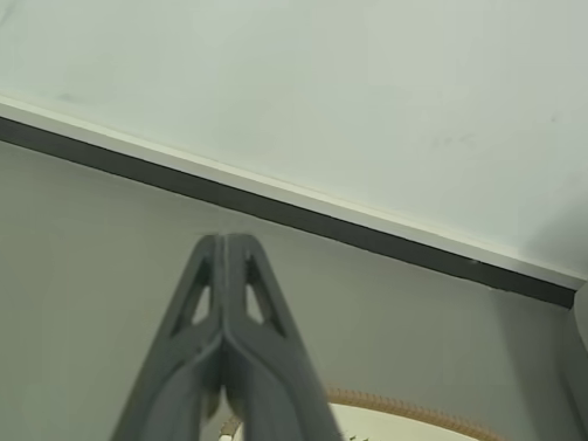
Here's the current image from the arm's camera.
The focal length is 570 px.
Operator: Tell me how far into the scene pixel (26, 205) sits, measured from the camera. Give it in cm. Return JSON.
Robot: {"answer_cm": 68.6}
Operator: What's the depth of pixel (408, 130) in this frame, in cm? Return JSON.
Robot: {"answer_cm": 74.8}
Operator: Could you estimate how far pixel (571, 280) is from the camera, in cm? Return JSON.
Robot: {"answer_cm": 89.7}
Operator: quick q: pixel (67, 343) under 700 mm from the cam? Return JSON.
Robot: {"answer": true}
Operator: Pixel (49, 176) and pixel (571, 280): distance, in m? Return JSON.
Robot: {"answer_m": 0.772}
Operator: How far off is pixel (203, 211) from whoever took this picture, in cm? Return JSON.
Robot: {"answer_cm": 80.4}
